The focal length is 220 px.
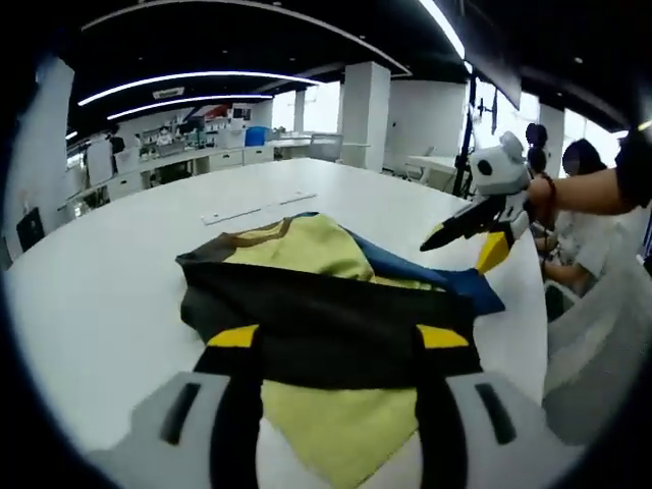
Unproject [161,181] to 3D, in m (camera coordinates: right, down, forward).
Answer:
(-2.443, -0.826, 2.205)

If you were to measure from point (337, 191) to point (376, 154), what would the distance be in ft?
13.155

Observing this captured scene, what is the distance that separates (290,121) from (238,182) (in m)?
5.940

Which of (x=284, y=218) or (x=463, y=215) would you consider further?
(x=284, y=218)

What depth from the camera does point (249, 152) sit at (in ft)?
7.018

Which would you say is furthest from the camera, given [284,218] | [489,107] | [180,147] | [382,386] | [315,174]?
[180,147]

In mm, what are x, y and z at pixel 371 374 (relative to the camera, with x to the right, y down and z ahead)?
(29, 106, 144)

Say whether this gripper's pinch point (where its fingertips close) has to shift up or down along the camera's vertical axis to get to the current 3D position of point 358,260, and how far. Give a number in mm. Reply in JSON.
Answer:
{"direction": "up", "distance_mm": 30}

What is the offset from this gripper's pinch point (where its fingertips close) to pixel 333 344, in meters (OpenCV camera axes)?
(0.001, 0.035, 0.038)

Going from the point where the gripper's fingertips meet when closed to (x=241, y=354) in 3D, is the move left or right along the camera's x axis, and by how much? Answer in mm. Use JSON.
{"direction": "left", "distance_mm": 38}

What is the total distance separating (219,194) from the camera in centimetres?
54.7

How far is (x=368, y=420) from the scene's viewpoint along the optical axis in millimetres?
113

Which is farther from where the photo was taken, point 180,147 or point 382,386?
point 180,147

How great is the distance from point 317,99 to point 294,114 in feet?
3.002

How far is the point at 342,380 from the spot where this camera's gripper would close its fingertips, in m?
0.061

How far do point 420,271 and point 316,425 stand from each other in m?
0.186

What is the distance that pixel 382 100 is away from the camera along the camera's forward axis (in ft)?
11.992

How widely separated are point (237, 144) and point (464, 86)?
4360mm

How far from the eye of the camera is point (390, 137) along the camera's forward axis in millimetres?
4475

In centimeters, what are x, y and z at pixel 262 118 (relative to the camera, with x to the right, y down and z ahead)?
(-229.7, -384.3, 572.2)

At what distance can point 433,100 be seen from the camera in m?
3.500

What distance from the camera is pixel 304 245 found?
24.9cm

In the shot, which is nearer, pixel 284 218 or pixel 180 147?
pixel 284 218

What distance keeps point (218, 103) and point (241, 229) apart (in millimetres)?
6838

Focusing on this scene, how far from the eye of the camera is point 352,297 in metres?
0.189

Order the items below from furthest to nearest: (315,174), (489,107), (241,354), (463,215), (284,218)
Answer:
(489,107) > (315,174) > (284,218) > (463,215) > (241,354)

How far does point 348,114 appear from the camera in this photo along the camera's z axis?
12.679 ft
